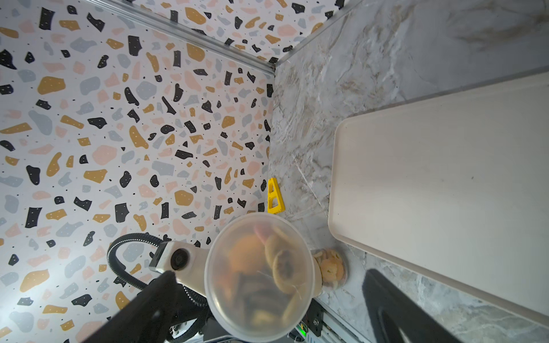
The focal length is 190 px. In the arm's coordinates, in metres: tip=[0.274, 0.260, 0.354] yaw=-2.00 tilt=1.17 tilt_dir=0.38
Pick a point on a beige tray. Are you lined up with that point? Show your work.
Beige tray: pixel (439, 197)
Spot straight below the gripper: (484, 242)
Offset right in the image ≈ -0.039 m
Offset up in the image ≈ 0.059 m
Image right, in the arm's axes = (cos(yaw), sin(yaw)) = (cos(-2.00), sin(-2.00)) = (-0.416, -0.909)
Image up, in the arm's axes = (-sin(yaw), cos(yaw)) = (0.909, -0.416)
Move = offset right × image right + offset up × image up = -0.039 × (-0.416, -0.909) + 0.059 × (0.909, -0.416) = (0.070, 0.011) m
Target = tip + move = (0.274, 0.260) + (0.070, 0.011) = (0.344, 0.271) m
Distance to move = √(0.070² + 0.011²) = 0.071 m
Lined up (within 0.02 m)? 0.071 ≥ 0.02, so no
